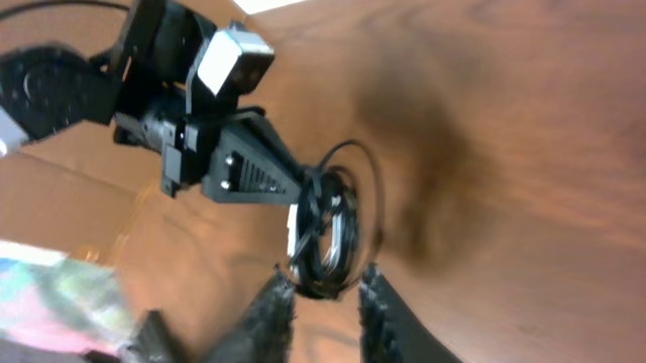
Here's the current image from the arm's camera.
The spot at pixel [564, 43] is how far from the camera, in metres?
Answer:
approximately 0.332 m
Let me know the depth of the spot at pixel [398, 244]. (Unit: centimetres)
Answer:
approximately 36.4 cm
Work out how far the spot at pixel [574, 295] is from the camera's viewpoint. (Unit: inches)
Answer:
approximately 9.9 in
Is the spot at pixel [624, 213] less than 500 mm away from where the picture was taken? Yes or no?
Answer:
yes
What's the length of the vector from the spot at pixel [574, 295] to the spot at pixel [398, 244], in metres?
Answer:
approximately 0.159 m
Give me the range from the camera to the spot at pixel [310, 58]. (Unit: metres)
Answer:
approximately 0.634 m
